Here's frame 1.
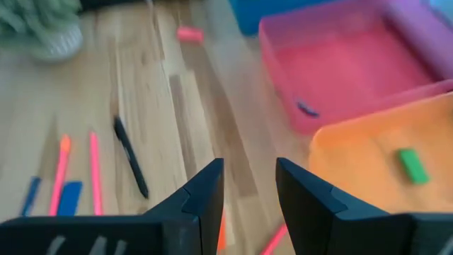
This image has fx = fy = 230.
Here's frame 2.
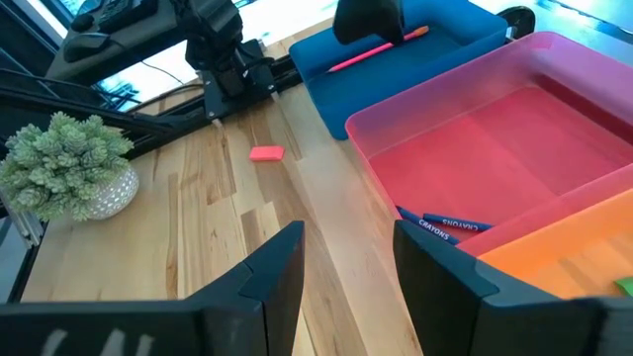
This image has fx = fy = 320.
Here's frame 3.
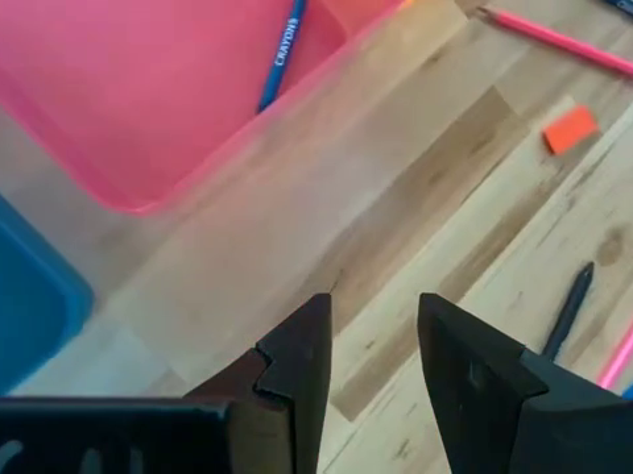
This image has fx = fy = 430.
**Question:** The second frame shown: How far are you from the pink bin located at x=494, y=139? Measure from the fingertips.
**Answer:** 32.6 cm

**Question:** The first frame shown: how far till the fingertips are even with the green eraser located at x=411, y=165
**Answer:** 16.7 cm

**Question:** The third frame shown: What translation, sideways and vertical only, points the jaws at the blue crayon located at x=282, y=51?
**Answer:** left by 4.6 cm and up by 7.5 cm

